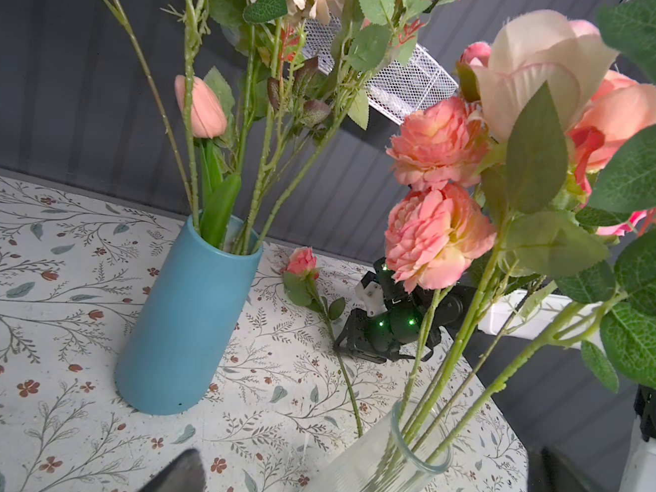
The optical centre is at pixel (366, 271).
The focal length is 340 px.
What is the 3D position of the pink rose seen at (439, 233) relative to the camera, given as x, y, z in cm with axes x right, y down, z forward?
(4.4, -2.4, 21.0)
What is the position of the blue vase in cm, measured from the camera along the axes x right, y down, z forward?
(-19.5, 7.7, 33.0)
